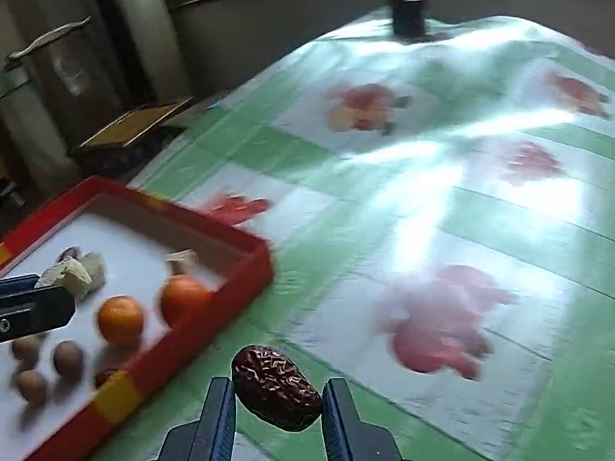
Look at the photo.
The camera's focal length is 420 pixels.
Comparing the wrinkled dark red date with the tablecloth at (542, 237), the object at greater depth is the tablecloth.
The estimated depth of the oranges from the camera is 25 centimeters.
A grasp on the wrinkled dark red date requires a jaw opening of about 2 centimeters.
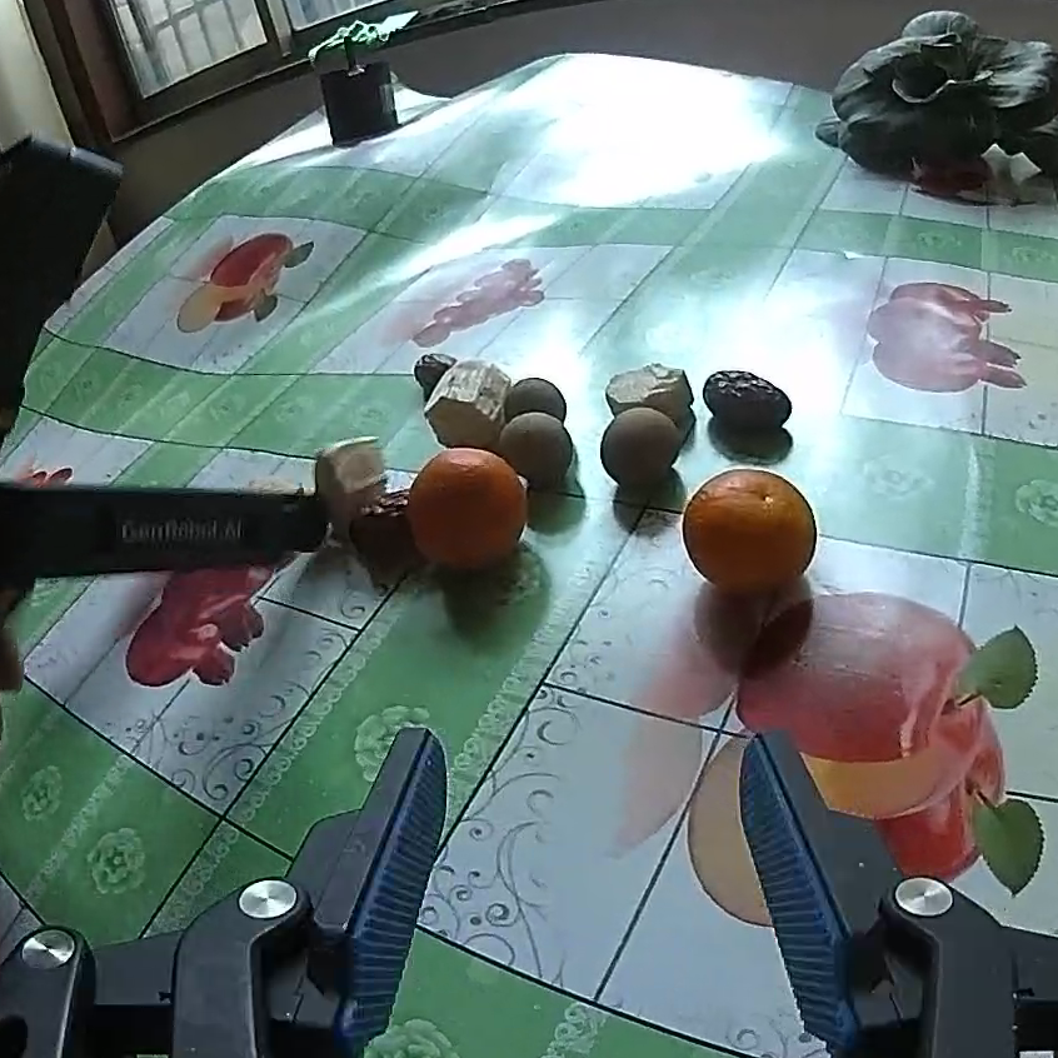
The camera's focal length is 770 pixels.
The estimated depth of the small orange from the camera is 18 centimeters.
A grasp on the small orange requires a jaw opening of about 3 centimeters.
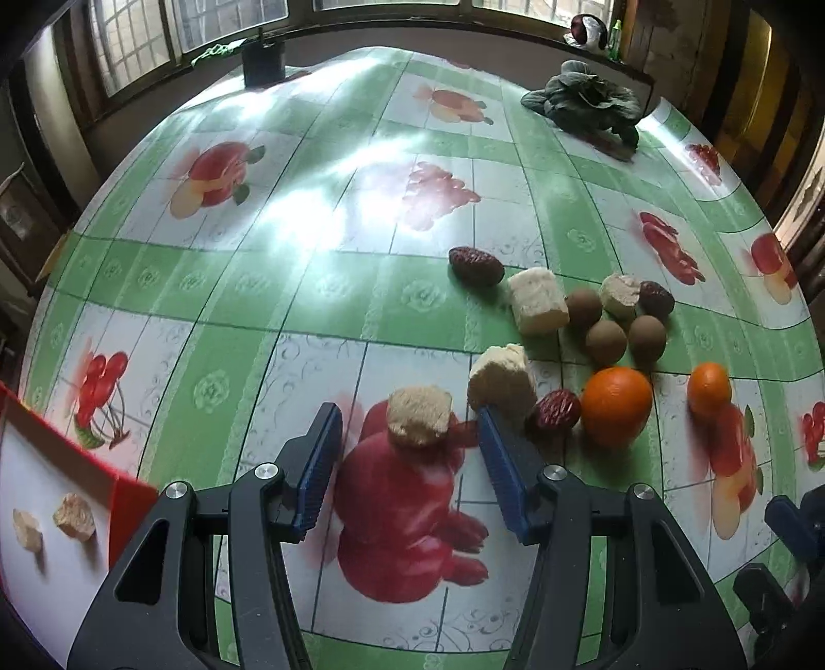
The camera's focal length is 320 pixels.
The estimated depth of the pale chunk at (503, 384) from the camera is 12 centimeters.
